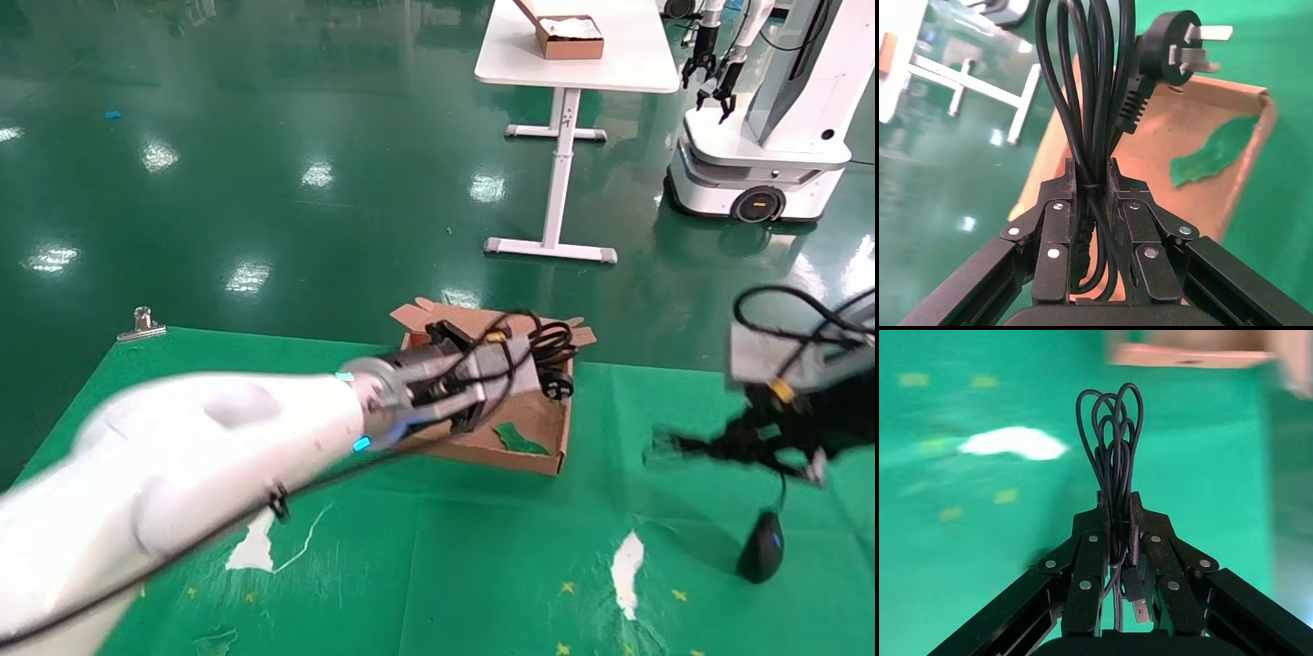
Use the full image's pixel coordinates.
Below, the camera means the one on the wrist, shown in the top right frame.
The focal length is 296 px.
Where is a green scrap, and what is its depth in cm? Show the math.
Location: (1211, 153)
Edge pixels: (1208, 138), (1227, 166)
Span in pixels = √((1227 − 1208)² + (166 − 138)²) = 34 px
Real span ≈ 3.2 cm
Distance = focal length × real span ÷ span in pixels = 296 × 3.2 ÷ 34 = 27.9 cm
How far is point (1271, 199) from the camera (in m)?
0.252
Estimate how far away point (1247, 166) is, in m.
0.250
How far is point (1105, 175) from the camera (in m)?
0.158
